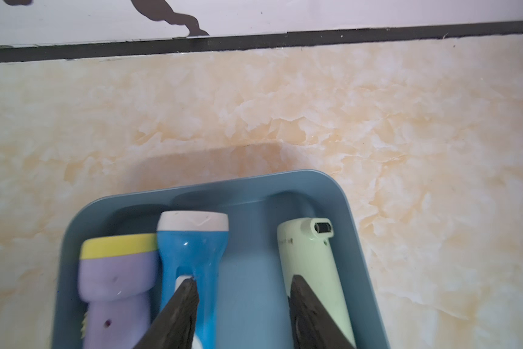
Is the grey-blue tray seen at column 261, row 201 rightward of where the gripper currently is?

yes

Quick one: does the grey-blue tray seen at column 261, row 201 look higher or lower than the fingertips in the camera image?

higher

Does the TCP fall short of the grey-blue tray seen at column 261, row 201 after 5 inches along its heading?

no

